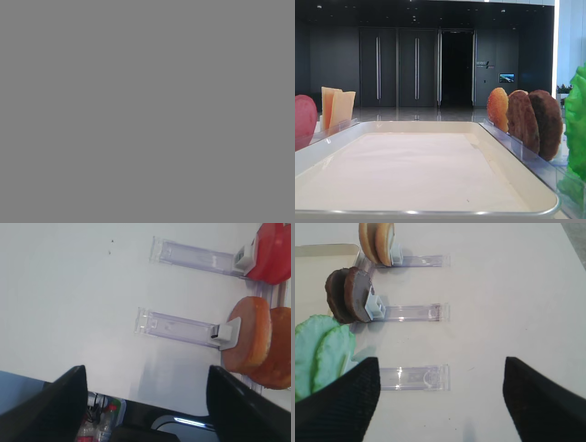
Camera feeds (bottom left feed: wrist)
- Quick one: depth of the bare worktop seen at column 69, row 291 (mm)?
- approx. 331 mm
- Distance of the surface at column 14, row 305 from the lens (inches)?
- approx. 12.8 in
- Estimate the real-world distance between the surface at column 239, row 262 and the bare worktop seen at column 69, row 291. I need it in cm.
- approx. 25.0 cm
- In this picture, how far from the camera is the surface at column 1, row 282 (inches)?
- approx. 13.0 in
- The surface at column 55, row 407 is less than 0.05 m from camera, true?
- no
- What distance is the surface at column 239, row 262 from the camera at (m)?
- approx. 0.320 m
